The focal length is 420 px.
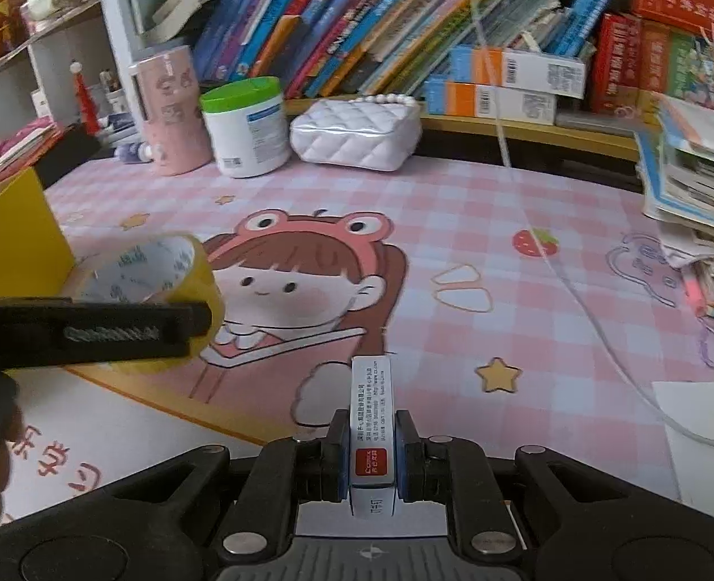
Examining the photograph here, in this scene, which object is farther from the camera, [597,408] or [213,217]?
[213,217]

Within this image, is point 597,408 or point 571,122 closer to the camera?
point 597,408

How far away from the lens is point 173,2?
0.476m

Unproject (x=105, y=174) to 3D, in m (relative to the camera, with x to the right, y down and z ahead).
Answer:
(-0.403, -0.191, 0.576)

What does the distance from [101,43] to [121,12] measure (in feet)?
1.645

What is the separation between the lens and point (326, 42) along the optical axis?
49.2 cm

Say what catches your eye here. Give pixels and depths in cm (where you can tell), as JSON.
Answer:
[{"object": "white cable", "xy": [595, 327]}, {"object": "red label", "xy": [371, 462], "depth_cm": 11.0}, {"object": "roll", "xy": [154, 272], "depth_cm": 25.6}]

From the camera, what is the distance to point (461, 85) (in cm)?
42.2

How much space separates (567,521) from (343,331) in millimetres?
217

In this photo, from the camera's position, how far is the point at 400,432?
0.112 meters

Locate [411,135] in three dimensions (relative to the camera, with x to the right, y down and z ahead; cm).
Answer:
(5.4, -15.9, 41.1)

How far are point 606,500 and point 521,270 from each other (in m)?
0.249

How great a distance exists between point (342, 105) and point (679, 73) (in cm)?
44.1

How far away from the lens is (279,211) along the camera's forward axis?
1.295 feet

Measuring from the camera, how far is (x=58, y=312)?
109 mm

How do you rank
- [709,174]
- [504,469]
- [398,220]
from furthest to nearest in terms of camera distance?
1. [398,220]
2. [709,174]
3. [504,469]

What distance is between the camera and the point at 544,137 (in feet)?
1.340

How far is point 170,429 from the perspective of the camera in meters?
0.220
